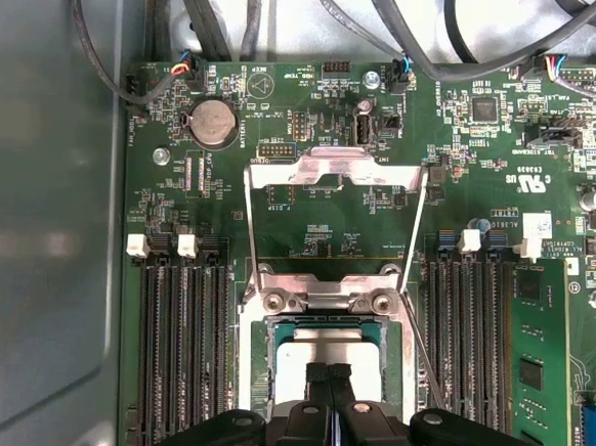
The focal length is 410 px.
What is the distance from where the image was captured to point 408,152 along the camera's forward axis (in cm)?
18.2

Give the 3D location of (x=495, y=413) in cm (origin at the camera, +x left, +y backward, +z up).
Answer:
(-8.4, -17.0, -8.2)

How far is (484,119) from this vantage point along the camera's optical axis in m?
0.182

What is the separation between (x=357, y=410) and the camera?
11.1cm

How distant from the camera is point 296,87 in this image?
0.606 ft

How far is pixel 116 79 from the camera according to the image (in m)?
0.177

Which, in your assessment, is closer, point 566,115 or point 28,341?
point 28,341

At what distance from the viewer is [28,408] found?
0.124 meters

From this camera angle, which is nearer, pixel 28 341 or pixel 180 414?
pixel 28 341

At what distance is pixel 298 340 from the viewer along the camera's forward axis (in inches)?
6.70

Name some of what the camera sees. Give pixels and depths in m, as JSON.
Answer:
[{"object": "cpu cover", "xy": [334, 167], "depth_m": 0.133}, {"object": "coin battery", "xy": [211, 124], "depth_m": 0.178}]

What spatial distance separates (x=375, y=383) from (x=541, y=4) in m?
0.200

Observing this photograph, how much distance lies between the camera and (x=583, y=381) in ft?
0.570

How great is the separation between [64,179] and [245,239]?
73mm

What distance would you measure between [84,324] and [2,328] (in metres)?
0.043

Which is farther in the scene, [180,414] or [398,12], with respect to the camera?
[180,414]

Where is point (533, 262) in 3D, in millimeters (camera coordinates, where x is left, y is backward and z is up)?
(-93, -157, -16)
